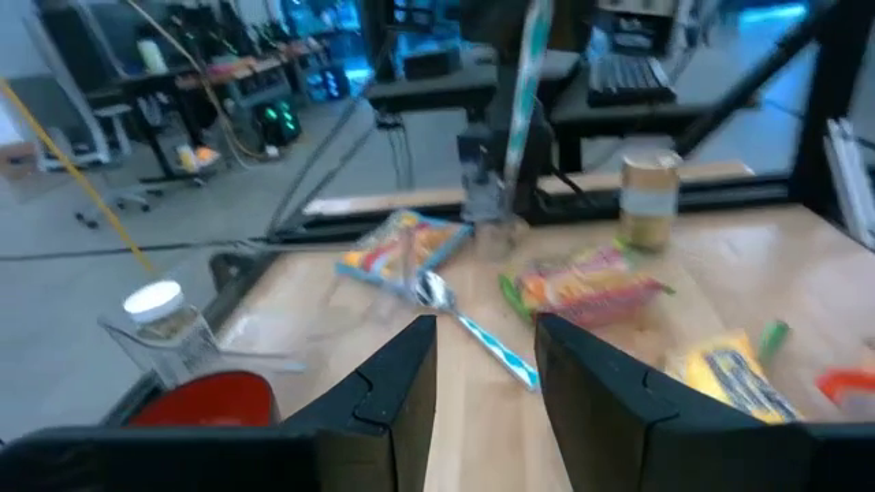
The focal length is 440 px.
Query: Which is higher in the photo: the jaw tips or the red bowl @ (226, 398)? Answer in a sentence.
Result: In the photo, the jaw tips appear higher than the red bowl @ (226, 398).
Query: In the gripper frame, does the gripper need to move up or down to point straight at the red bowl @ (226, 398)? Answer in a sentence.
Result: For pointing at the red bowl @ (226, 398), the required vertical shift in the gripper frame is down.
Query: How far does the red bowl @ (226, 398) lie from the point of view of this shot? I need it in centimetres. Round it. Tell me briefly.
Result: Roughly 34 cm from the viewpoint.
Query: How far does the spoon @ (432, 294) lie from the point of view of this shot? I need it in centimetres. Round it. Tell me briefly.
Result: Roughly 48 cm from the viewpoint.
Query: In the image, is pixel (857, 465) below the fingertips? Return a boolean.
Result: True.
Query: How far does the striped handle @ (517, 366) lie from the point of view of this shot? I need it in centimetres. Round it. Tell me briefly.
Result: Roughly 38 cm from the viewpoint.
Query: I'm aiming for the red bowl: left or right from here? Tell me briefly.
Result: Should be left.
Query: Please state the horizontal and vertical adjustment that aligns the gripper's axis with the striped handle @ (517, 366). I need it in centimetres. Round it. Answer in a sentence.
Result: Move the gripper 5 cm to the right and 17 cm down.
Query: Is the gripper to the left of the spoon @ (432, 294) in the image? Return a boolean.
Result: false
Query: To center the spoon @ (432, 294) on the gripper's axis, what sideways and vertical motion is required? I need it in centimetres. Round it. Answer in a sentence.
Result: The alignment correction needed for the spoon @ (432, 294) in the gripper's own frame is 2 cm to the left and 15 cm down.
